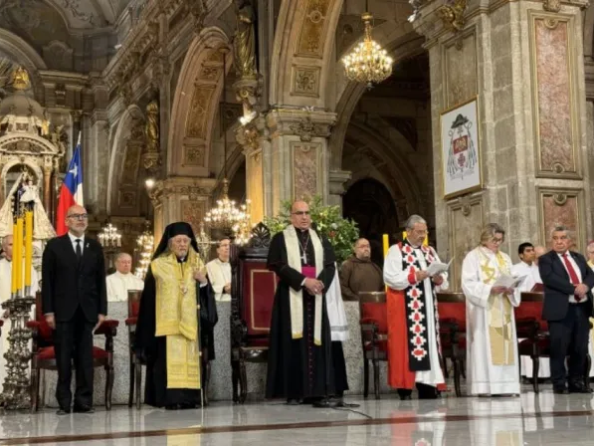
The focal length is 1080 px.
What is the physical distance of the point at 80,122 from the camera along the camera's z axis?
92.2 feet

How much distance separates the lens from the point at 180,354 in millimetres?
7766

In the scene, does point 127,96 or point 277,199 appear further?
point 127,96

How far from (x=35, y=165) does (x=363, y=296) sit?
647 inches

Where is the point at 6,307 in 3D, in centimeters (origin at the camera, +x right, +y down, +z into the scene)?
(-224, 65, 830)

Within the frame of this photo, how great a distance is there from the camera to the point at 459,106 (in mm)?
11054

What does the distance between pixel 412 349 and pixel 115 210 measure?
2011cm

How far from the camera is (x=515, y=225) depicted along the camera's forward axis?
1032 centimetres

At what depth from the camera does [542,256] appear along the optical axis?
8596mm

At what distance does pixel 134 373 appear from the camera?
28.1 feet

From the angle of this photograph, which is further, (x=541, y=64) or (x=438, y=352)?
(x=541, y=64)

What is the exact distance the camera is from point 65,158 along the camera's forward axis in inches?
1086

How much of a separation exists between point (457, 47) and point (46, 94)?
1847 centimetres

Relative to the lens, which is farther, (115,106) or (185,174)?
(115,106)

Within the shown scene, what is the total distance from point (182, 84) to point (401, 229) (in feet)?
18.0

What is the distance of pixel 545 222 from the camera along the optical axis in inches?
406

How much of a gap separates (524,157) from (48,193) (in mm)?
15732

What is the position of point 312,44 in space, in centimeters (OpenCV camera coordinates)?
(24, -266, 1607)

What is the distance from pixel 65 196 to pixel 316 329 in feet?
26.4

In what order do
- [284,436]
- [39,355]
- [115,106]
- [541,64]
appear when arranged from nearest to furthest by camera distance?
[284,436]
[39,355]
[541,64]
[115,106]

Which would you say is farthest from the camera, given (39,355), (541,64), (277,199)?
(277,199)

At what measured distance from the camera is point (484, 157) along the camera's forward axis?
1064 centimetres

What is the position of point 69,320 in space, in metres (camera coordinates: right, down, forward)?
(-1.59, 0.68, 7.52)
